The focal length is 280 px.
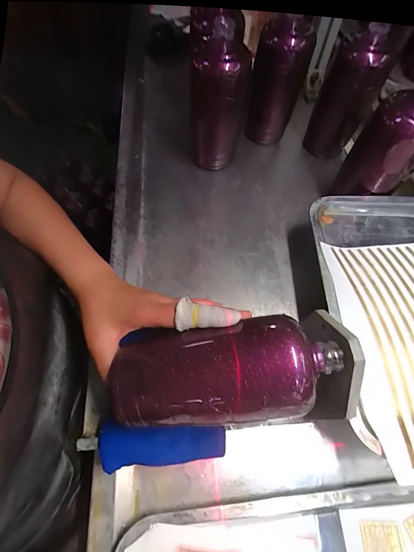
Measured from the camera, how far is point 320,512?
0.268 m

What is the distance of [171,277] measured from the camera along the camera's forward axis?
379 millimetres

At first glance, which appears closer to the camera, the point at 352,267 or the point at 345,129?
the point at 352,267

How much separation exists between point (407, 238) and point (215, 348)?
0.318m

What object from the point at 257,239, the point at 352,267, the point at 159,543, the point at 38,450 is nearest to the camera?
the point at 159,543

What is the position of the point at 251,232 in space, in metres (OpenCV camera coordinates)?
(0.069, -0.068, 0.432)

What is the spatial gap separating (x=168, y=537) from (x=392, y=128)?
0.488 metres

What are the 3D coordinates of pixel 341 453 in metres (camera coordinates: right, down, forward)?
(0.145, 0.191, 0.299)

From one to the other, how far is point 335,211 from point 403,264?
107 millimetres

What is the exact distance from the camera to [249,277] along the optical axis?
0.383 metres

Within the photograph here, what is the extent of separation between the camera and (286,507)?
0.261 meters

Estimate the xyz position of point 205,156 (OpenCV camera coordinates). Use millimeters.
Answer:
(-3, -204, 473)

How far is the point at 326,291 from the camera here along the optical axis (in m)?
0.310

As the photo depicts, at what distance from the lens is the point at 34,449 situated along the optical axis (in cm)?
27.0

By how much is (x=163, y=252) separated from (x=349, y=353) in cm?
26.8

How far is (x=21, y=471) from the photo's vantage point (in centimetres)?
25.3

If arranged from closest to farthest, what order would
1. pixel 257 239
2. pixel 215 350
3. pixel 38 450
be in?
pixel 215 350 < pixel 38 450 < pixel 257 239

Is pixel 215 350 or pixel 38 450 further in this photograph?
pixel 38 450

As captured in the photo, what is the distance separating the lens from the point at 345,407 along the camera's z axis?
0.765ft

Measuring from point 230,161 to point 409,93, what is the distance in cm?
24.8

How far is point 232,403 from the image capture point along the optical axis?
0.208 m

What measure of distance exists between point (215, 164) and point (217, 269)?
0.203 m

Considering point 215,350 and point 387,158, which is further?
point 387,158
